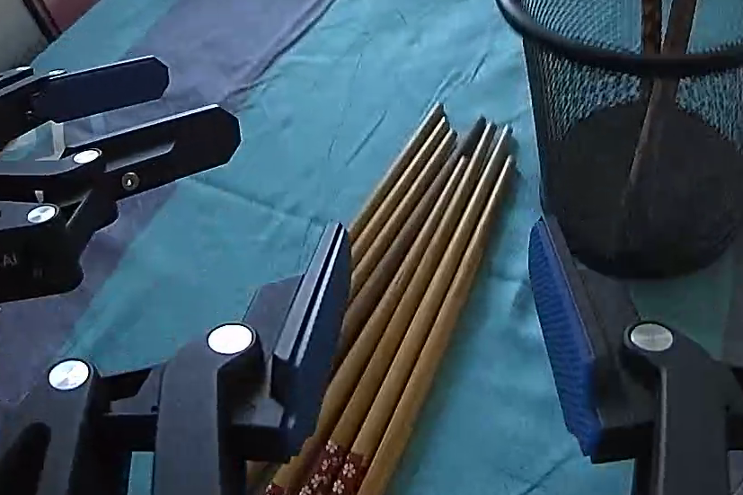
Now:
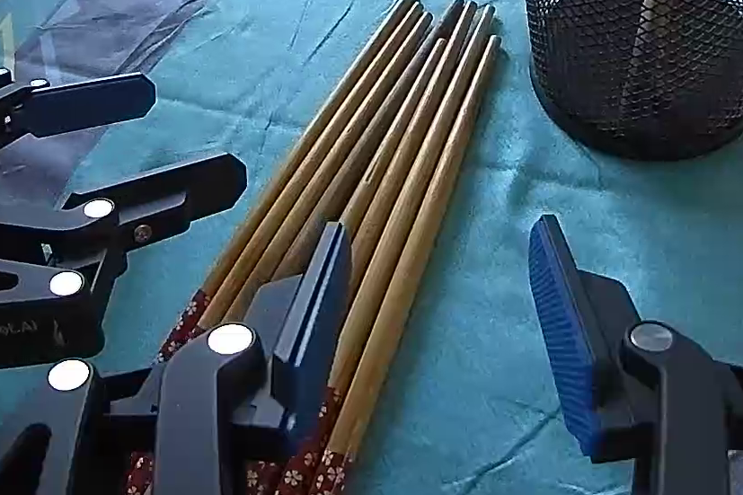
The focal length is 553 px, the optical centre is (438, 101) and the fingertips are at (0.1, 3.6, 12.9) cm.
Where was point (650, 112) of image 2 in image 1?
[641, 234]
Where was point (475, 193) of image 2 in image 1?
[486, 300]
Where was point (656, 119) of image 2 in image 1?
[646, 240]
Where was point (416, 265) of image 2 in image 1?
[434, 359]
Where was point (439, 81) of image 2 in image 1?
[461, 196]
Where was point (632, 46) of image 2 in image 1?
[628, 175]
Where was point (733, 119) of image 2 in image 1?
[716, 239]
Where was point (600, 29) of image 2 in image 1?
[601, 157]
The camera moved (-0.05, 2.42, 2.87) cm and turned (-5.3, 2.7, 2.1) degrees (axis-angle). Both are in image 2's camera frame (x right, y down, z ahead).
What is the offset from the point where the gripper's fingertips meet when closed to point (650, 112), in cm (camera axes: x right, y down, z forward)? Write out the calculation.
Same point in image 1: (641, 234)
Lens distortion: too large to triangulate
Depth ≈ 14.1 cm
Right of the camera ≈ 5.7 cm
Down from the camera ≈ 0.3 cm
Offset = (right, down, depth) - fingertips = (5.7, 0.3, 14.1) - (0.1, 3.6, 12.9) = (5.6, -3.3, 1.2) cm
Is that point where the fingertips would close? no
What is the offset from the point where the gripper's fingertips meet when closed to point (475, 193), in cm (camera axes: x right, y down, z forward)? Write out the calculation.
Same point in image 1: (486, 300)
Lens distortion: too large to triangulate
Depth ≈ 15.8 cm
Right of the camera = (x - centre x) · depth / focal length = (475 - 438) · 15.8 / 553 = 1.1 cm
Down from the camera = (y - centre y) · depth / focal length = (193 - 101) · 15.8 / 553 = 2.6 cm
Offset = (right, down, depth) - fingertips = (1.1, 2.6, 15.8) - (0.1, 3.6, 12.9) = (1.0, -1.0, 2.9) cm
Is that point where the fingertips would close? no
